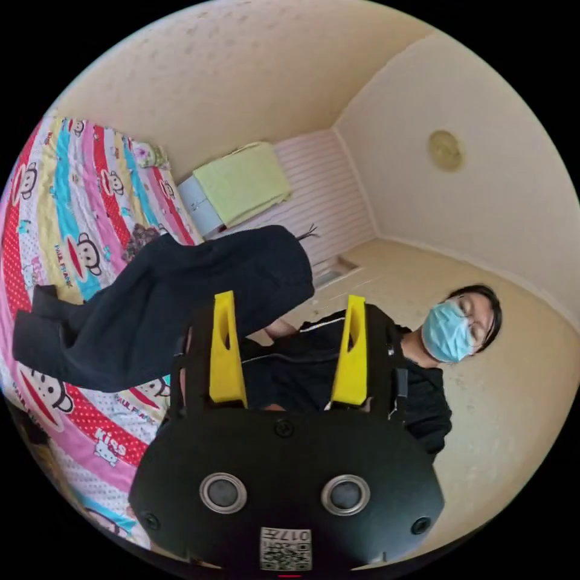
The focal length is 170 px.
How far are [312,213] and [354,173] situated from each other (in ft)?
4.795

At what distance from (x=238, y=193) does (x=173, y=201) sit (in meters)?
1.625

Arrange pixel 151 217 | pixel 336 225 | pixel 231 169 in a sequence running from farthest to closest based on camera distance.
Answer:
pixel 336 225 > pixel 231 169 > pixel 151 217

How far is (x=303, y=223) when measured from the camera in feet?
12.183

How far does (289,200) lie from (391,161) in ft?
7.401

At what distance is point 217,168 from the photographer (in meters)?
2.520

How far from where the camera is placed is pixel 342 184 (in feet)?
10.964

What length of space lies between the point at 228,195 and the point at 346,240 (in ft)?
9.365

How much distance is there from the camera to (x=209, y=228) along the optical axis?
304.5cm

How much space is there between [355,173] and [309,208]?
145.3 cm

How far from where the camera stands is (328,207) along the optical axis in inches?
140.75

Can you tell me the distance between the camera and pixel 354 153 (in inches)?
108.94

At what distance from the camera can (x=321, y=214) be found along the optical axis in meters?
3.643

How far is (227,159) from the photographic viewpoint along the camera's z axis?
250.8cm

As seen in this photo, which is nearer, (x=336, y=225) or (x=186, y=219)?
(x=186, y=219)

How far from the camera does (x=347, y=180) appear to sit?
329.4cm

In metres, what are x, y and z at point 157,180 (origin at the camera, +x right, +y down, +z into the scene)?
(-1.504, -1.274, 1.264)

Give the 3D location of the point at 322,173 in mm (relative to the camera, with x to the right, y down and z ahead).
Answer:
(674, -2736, 3216)

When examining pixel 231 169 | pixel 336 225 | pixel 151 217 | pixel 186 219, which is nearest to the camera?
pixel 151 217

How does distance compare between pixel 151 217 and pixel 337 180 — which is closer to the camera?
pixel 151 217

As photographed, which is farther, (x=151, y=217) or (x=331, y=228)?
(x=331, y=228)

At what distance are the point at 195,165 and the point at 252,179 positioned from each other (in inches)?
45.06

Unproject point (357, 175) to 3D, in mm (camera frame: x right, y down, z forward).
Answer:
(1501, -2793, 3214)
